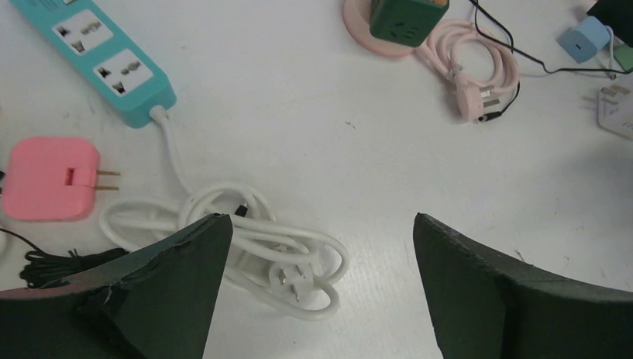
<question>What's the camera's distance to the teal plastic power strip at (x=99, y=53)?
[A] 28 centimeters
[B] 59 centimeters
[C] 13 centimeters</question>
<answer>A</answer>
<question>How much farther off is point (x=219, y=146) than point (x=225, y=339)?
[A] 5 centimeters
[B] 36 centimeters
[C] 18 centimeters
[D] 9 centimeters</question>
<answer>A</answer>
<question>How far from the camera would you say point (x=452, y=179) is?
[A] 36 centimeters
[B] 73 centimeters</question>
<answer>A</answer>
